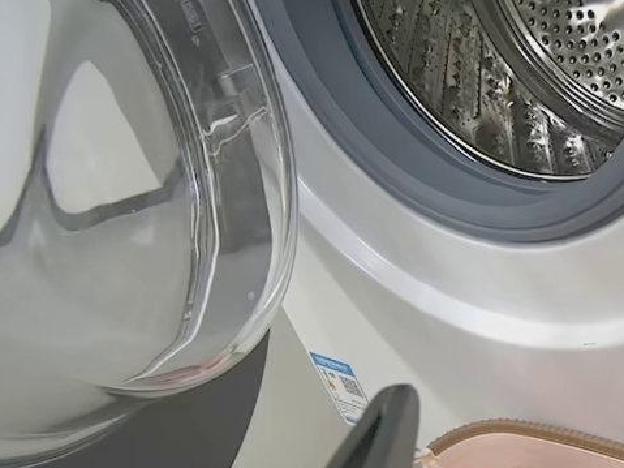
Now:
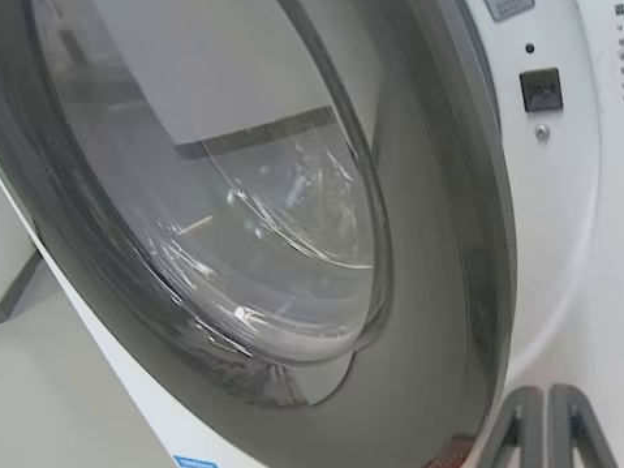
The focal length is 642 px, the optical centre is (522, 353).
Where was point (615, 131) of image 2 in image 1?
out of view
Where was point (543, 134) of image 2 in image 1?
out of view
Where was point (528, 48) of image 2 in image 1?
out of view
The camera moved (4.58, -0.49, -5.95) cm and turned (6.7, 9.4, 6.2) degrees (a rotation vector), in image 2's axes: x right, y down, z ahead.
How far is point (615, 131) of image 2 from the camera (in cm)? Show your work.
Match in image 1: out of view, so can't triangulate
Depth by eye ≈ 34.1 cm
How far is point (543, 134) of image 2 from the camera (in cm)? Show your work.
Match in image 1: out of view, so can't triangulate
Depth by eye ≈ 37.3 cm
